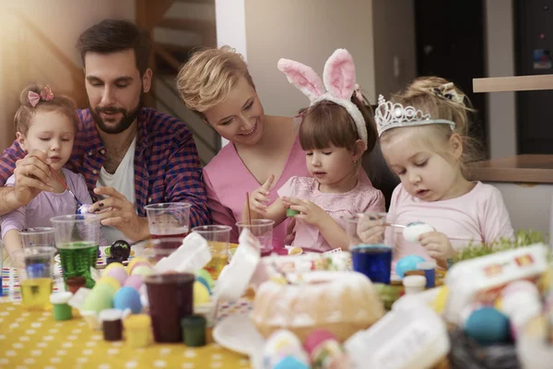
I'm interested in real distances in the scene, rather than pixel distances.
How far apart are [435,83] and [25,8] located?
199cm

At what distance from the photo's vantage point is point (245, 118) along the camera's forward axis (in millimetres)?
2373

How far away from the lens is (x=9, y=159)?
2535 millimetres

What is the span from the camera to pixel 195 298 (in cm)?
116

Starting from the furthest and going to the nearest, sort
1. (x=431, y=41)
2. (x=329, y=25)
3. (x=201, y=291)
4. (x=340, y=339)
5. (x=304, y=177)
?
1. (x=431, y=41)
2. (x=329, y=25)
3. (x=304, y=177)
4. (x=201, y=291)
5. (x=340, y=339)

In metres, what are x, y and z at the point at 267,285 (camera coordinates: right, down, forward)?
(-0.01, 0.16, 1.02)

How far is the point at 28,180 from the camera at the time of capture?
219 centimetres

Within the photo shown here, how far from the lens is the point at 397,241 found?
4.90 ft

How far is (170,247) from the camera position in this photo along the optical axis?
135 centimetres

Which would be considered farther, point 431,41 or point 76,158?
point 431,41

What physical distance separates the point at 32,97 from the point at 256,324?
71.3 inches

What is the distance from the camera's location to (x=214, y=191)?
2.61m

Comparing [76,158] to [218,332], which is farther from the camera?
[76,158]

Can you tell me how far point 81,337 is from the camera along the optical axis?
1142mm

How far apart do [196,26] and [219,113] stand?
3.79 feet

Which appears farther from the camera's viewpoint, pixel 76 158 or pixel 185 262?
pixel 76 158

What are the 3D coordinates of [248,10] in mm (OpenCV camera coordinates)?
(-132, -817, 3078)

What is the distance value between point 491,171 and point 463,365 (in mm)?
1533

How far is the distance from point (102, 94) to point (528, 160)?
66.0 inches

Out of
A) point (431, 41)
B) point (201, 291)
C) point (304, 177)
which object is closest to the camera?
point (201, 291)

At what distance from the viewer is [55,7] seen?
10.0ft

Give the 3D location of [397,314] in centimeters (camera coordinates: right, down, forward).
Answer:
(16, 17, 85)

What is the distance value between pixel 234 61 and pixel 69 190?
791 mm
